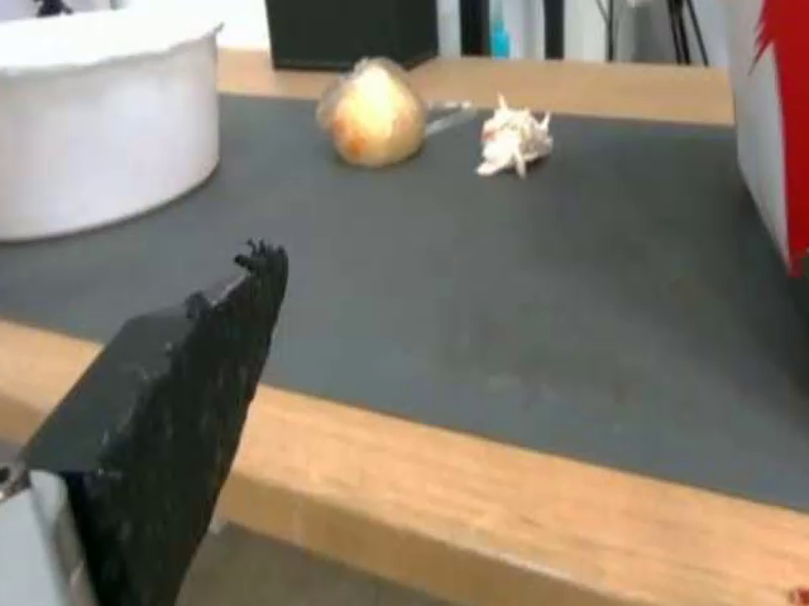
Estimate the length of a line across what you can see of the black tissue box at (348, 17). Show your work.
Real size ≈ 22.8 cm
Edge pixels: (268, 22), (437, 13)
Size in pixels = √((437 − 268)² + (22 − 13)²) = 169 px
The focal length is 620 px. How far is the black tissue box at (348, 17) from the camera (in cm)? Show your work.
Distance = focal length × real size ÷ size in pixels = 620 × 22.8 ÷ 169 = 83.6 cm
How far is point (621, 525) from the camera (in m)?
0.228
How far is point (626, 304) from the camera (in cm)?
33.8
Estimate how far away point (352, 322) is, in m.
0.338
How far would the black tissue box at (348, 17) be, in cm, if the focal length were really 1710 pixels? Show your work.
Distance = focal length × real size ÷ size in pixels = 1710 × 22.8 ÷ 169 = 230.7 cm
